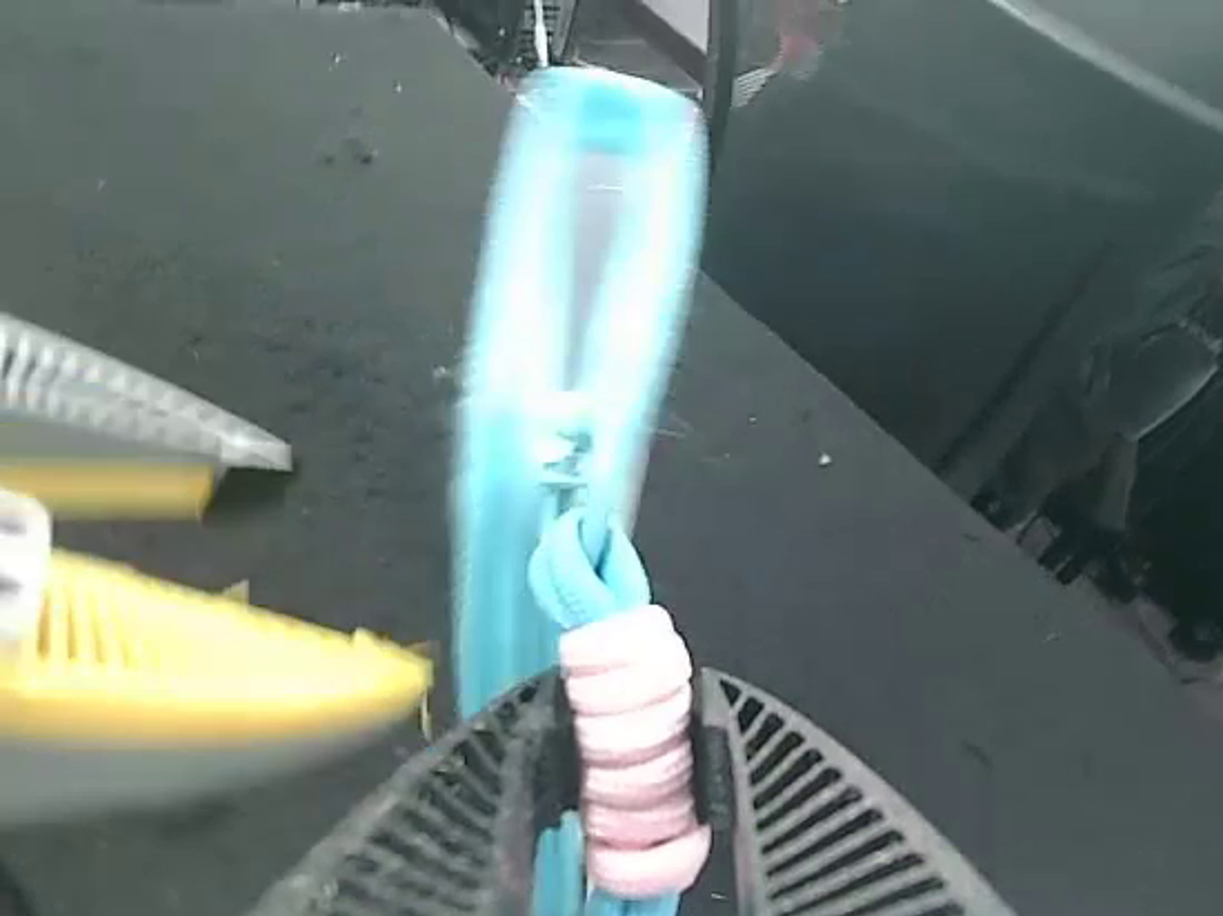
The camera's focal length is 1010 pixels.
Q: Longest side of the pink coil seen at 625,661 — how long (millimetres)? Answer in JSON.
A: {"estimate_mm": 35}
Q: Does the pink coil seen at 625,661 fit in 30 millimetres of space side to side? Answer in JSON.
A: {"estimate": true}
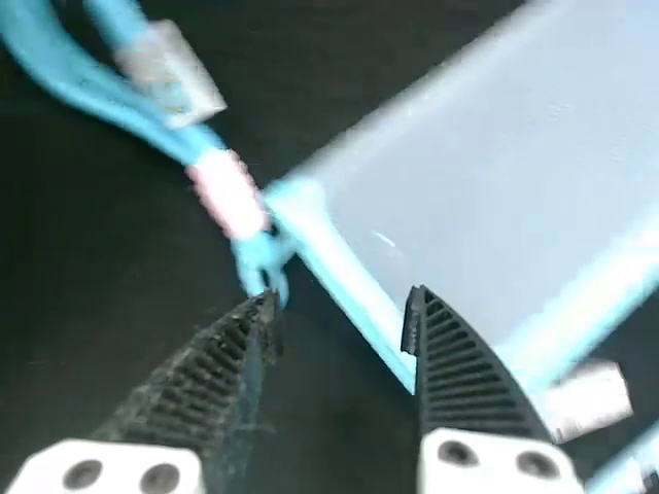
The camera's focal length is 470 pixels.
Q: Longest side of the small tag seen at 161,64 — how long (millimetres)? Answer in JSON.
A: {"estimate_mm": 38}
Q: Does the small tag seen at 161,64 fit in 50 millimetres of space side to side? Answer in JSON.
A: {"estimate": true}
